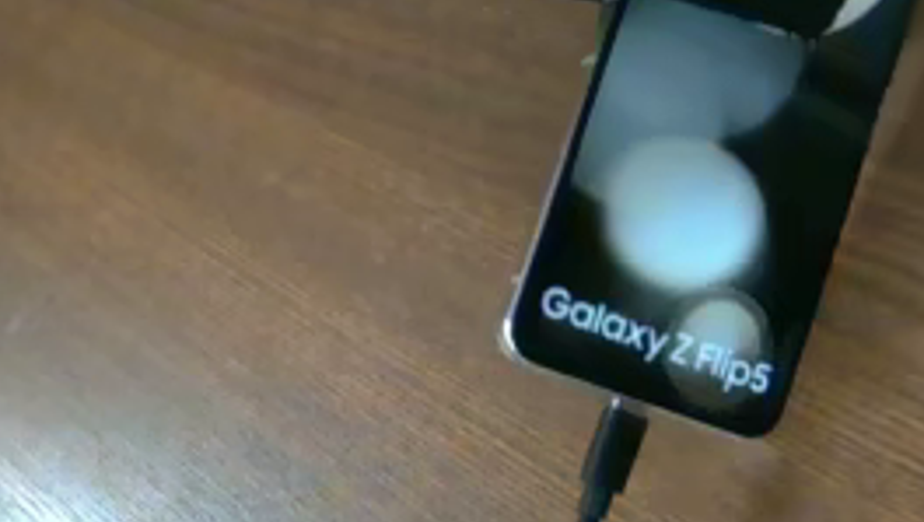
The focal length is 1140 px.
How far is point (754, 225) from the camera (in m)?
0.23
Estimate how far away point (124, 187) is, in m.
0.42
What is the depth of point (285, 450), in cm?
34.4
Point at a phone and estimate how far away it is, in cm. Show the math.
Pixel: (708, 173)
Opposite edges: (610, 10), (881, 102)
Size in the image = sqrt((881 - 610)^2 + (102 - 10)^2) = 286 px
Physical size: about 6.0 cm
Depth = focal length * physical size / size in the image = 1140 * 6.0 / 286 = 23.9 cm
